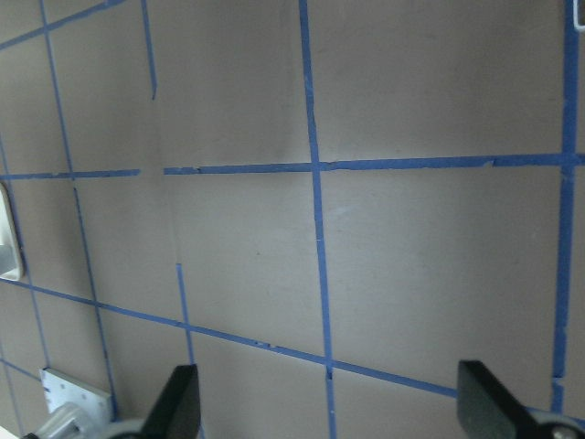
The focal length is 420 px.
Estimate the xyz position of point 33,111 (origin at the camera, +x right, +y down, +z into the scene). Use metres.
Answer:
(-0.476, -0.190, 0.757)

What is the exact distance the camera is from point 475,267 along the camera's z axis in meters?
0.401

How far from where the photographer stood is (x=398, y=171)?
1.385 ft

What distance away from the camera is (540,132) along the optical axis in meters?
0.351

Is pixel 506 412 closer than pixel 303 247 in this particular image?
Yes

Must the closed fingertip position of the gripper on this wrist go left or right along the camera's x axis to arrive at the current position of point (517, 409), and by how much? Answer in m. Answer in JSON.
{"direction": "right", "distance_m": 0.049}

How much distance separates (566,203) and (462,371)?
276mm

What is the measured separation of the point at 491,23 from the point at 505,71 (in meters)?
0.042

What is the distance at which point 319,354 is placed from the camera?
523 mm

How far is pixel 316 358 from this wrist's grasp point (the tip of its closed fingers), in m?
0.386

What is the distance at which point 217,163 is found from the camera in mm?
549

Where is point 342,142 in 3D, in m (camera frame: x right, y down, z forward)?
(0.047, -0.079, 0.449)

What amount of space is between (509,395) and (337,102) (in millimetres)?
364

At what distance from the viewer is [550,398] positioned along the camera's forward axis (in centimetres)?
38.8

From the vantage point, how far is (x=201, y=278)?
61.1cm

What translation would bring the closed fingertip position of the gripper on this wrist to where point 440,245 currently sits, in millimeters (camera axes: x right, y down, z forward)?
(129, -32, 255)

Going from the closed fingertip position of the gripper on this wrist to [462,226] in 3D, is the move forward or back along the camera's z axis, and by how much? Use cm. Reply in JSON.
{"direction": "forward", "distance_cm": 24.1}

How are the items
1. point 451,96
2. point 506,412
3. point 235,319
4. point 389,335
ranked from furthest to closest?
point 235,319
point 389,335
point 451,96
point 506,412

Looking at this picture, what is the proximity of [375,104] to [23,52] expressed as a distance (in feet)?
2.183

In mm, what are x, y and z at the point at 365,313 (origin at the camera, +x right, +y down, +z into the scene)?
(76, 109, 477)

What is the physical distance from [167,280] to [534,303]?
0.497 m

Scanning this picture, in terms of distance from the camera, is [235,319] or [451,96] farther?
[235,319]

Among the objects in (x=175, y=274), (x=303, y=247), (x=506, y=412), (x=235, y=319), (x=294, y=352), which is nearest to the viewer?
(x=506, y=412)

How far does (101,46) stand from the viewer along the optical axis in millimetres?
622

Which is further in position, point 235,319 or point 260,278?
point 235,319

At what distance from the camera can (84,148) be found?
0.698 m

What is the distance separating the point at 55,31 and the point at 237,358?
590 mm
